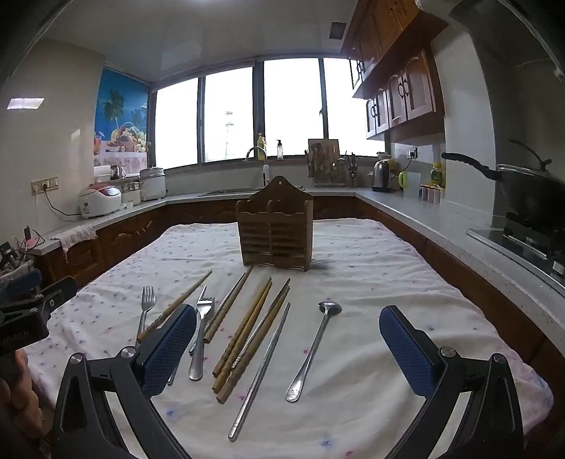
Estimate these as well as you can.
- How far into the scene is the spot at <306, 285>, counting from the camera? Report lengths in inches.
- 14.8 inches
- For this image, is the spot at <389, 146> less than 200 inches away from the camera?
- yes
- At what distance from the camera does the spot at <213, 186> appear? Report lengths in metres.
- 2.101 metres
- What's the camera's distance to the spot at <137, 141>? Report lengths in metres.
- 1.915 metres
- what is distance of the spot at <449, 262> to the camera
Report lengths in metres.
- 0.397 metres
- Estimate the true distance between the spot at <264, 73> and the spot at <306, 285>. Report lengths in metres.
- 2.360 metres
